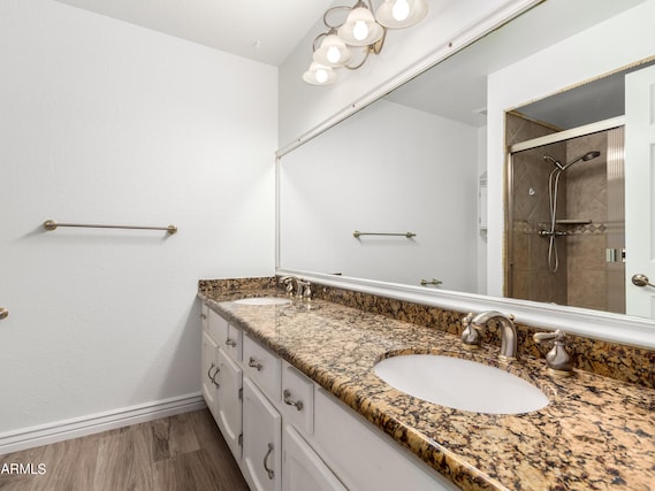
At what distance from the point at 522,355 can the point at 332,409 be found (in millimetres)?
517

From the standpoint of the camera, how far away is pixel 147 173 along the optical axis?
1.99 metres

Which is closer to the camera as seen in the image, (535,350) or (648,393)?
(648,393)

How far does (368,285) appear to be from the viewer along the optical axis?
1.53 meters

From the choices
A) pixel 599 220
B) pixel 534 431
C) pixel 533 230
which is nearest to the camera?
pixel 534 431

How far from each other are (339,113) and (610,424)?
158 centimetres

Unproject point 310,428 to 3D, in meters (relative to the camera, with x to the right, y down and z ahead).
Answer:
(-0.04, 0.45, 0.82)

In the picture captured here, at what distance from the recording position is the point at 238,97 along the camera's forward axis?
2.26 meters

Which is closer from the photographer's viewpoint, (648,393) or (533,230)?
(648,393)

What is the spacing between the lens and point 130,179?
1950 mm

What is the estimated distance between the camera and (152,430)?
188 cm

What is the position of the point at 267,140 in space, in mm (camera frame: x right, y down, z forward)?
(-423, -745, 2362)

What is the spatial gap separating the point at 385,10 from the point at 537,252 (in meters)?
0.95

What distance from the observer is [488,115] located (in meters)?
1.00

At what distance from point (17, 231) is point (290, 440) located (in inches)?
69.6

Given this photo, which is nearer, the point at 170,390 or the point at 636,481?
the point at 636,481

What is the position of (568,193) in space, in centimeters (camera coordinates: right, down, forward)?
(59, -13, 80)

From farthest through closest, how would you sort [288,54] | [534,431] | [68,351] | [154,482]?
[288,54] > [68,351] > [154,482] > [534,431]

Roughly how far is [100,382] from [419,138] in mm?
2113

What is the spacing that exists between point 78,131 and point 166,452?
69.1 inches

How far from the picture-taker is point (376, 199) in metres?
1.55

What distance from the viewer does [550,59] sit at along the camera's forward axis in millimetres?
823

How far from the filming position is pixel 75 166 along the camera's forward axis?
1.82 meters
